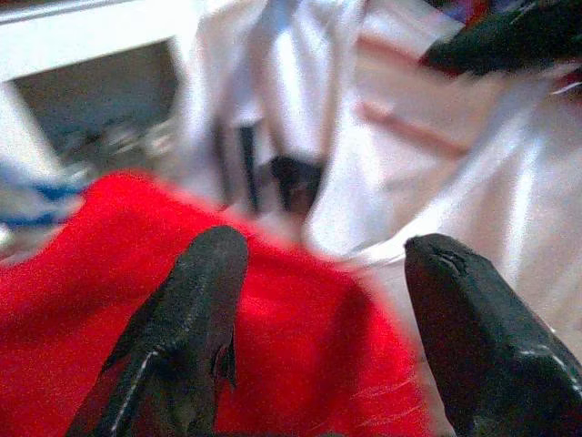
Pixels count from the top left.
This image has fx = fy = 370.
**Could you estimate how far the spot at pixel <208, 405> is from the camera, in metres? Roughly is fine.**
0.07

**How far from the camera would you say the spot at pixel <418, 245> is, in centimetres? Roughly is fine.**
9

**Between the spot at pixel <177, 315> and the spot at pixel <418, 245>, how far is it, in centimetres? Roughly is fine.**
6

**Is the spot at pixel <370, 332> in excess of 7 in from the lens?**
No.

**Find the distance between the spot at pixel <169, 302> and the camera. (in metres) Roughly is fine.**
0.07

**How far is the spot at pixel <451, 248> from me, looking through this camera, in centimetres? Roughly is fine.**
8

